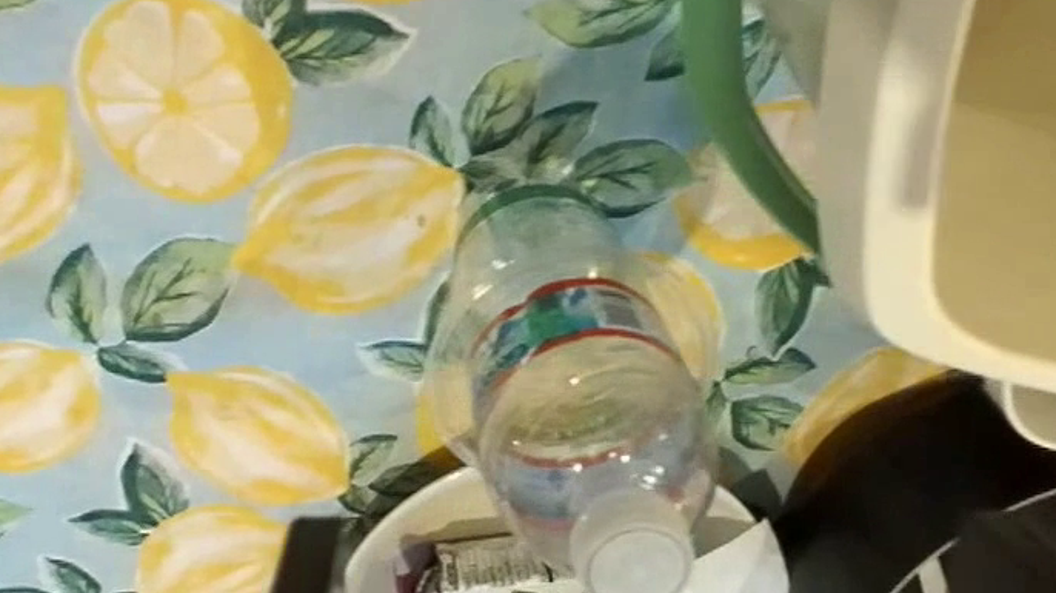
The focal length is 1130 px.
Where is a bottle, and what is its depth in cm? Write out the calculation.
Pixel: (567, 405)
Opposite edges: (465, 458), (674, 350)
Size in the image = √((674 − 465)² + (458 − 350)²) = 235 px
Actual size ≈ 6.5 cm
Depth = focal length × actual size / size in the image = 1130 × 6.5 / 235 = 31.3 cm
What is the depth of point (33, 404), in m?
0.48
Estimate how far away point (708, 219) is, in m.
0.46
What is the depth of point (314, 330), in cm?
47.2
